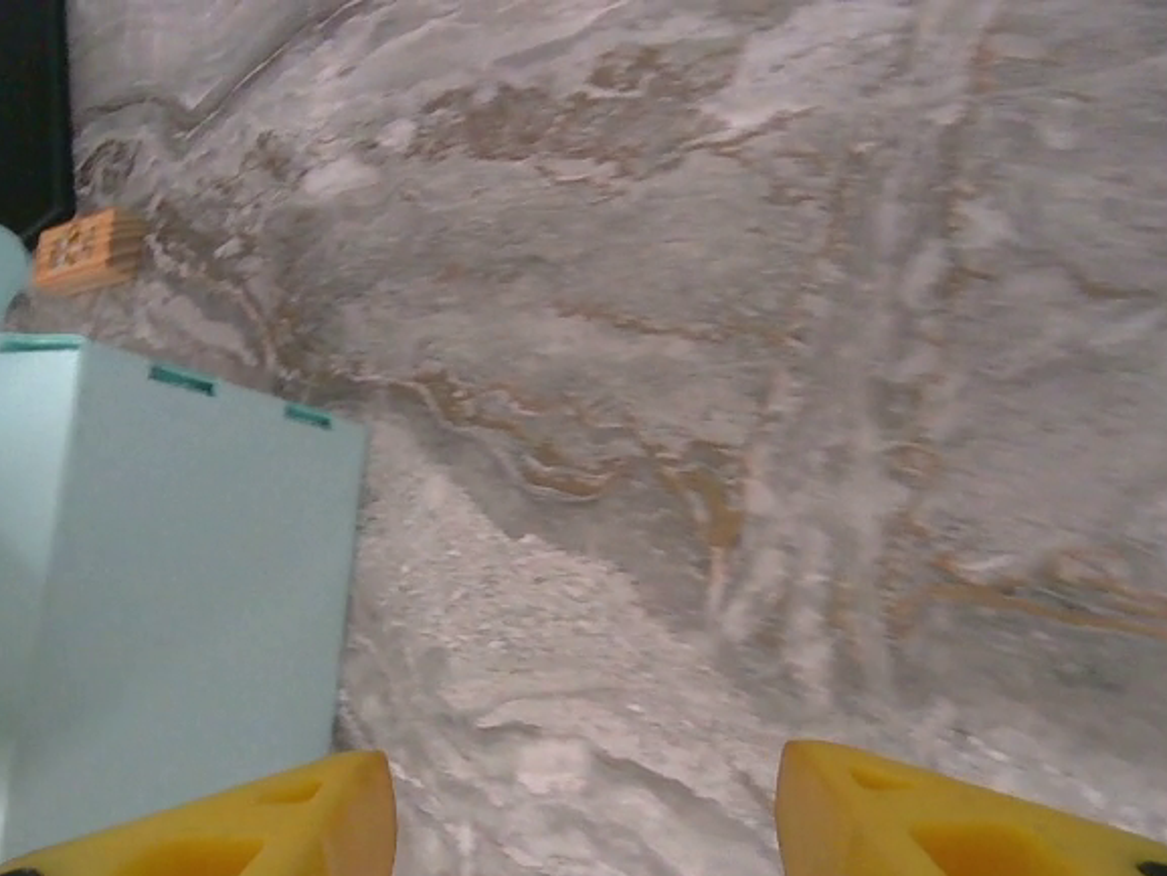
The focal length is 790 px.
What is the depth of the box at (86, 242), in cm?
35.6
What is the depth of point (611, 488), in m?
0.225
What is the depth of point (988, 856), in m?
0.072
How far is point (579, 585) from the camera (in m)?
0.225
